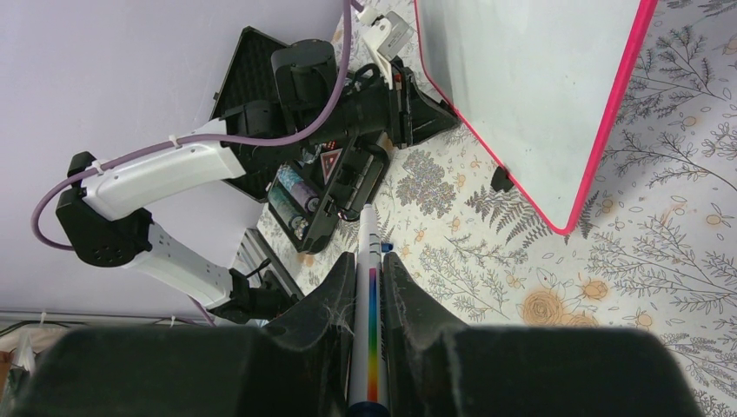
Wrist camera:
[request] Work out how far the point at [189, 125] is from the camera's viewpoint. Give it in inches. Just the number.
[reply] 33.5
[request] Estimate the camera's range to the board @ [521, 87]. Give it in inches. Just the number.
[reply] 13.0
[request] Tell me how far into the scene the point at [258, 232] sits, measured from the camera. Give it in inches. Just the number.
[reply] 38.7
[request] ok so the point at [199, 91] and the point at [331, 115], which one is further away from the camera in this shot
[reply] point at [199, 91]
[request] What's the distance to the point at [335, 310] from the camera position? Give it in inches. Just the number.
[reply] 3.5
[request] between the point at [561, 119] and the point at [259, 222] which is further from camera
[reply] point at [259, 222]
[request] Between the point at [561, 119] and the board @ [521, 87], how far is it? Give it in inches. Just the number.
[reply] 2.1
